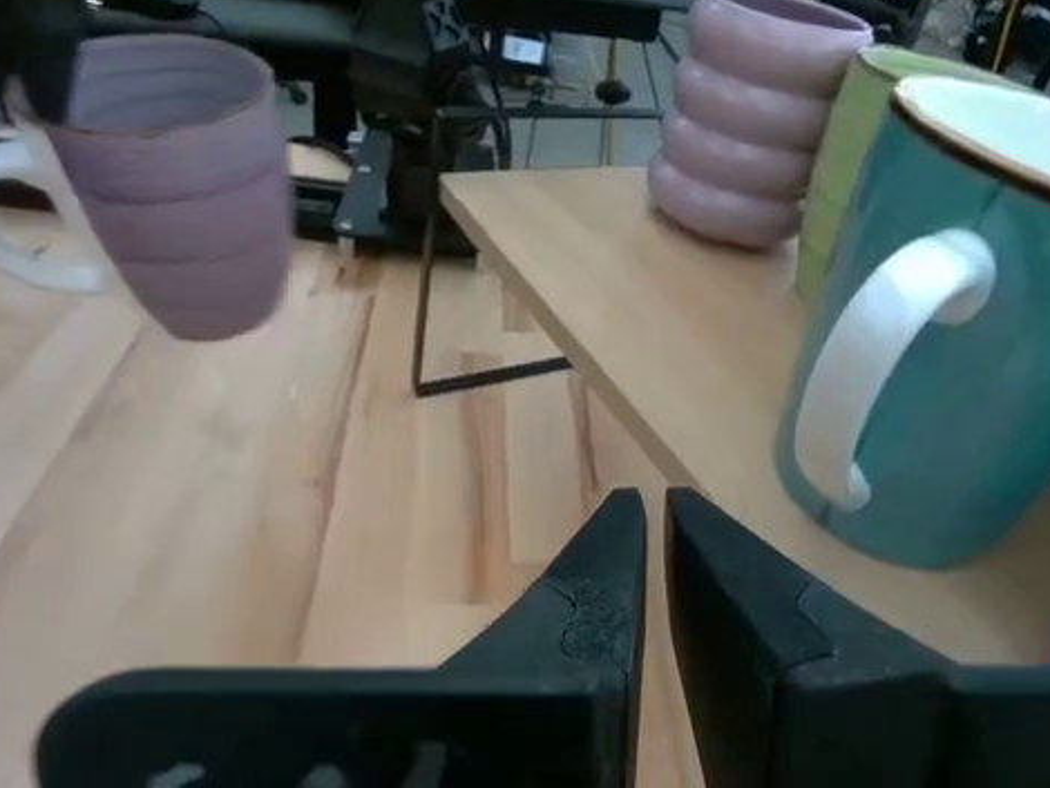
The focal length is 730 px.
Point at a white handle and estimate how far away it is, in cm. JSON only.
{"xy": [932, 284], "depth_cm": 14.9}
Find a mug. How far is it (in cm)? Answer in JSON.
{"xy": [1035, 277], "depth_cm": 15.4}
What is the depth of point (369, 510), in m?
0.381
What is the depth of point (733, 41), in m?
0.315
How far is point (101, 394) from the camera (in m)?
0.407
